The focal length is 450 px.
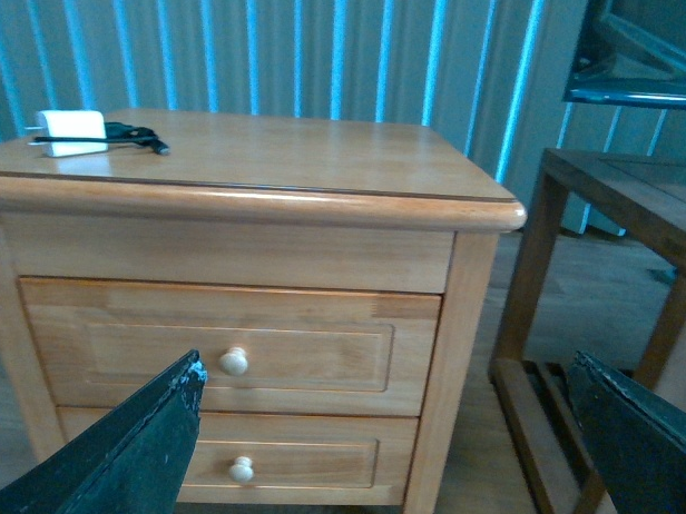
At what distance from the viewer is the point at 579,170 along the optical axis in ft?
1.945

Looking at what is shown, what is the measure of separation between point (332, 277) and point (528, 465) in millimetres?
520

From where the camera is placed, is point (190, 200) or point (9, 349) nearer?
point (190, 200)

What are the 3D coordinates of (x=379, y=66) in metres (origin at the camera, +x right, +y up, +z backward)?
(0.123, 0.654, -1.519)

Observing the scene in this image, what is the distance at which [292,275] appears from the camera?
1.233ft

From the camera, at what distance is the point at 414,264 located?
1.228 feet

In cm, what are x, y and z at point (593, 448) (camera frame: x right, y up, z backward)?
(5.1, -3.9, -8.9)

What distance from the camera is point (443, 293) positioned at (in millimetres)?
393

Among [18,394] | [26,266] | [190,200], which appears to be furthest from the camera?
[18,394]

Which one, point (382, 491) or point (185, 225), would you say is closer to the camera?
point (185, 225)

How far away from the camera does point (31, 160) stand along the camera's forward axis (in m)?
0.363

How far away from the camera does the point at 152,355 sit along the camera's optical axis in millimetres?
414

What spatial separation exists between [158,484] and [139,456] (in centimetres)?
1.0

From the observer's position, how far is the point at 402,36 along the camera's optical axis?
148.0 centimetres

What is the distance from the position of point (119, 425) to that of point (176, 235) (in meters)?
0.300

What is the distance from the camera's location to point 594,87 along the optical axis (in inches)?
20.01

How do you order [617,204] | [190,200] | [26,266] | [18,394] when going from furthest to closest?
[617,204]
[18,394]
[26,266]
[190,200]

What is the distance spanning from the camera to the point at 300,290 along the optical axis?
1.268 ft

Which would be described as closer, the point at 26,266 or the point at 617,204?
the point at 26,266

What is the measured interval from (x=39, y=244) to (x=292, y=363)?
237 millimetres

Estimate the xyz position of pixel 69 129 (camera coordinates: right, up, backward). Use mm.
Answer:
(-229, 107, -368)

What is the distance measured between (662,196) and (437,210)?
0.317 m

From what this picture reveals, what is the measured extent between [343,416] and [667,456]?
412 millimetres
